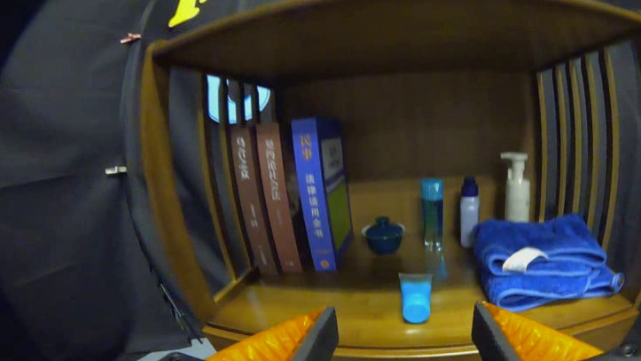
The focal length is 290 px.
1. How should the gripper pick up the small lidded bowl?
Gently, keeping it upright so the lid stays on.
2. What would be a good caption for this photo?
A gripper faces a wooden shelf holding books, bottles, a lidded bowl and a folded towel.
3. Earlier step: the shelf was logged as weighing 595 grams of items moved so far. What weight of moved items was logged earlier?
595 grams
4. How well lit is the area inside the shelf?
It is rather dim, with the back of the shelf in shadow, though the objects can still be made out.
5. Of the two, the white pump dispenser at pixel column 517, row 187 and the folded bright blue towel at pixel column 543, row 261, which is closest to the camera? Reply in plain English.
The nearer one is the folded bright blue towel.
